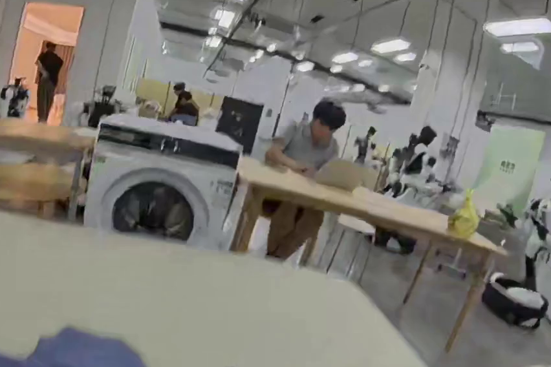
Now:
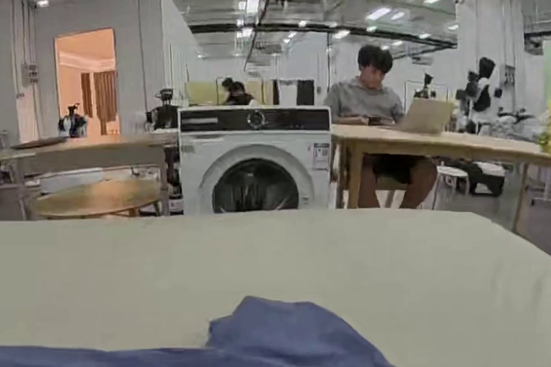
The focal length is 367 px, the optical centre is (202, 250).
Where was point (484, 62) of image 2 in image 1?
[427, 131]
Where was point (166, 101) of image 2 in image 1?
[106, 97]
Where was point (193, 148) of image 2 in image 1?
[104, 159]
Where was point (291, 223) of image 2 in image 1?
[162, 256]
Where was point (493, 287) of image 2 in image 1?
[316, 357]
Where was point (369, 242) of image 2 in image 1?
[222, 290]
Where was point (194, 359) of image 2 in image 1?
out of view
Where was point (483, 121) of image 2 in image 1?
[410, 183]
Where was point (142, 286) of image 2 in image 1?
[7, 292]
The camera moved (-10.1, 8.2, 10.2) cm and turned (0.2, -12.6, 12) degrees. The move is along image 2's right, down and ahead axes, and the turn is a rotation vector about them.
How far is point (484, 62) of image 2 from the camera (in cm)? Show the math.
Match in image 1: (427, 131)
Lens distortion: too large to triangulate
Depth by eye ≈ 288.9 cm
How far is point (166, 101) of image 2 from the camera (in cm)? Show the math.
Match in image 1: (106, 97)
Lens distortion: too large to triangulate
Depth by eye ≈ 265.9 cm
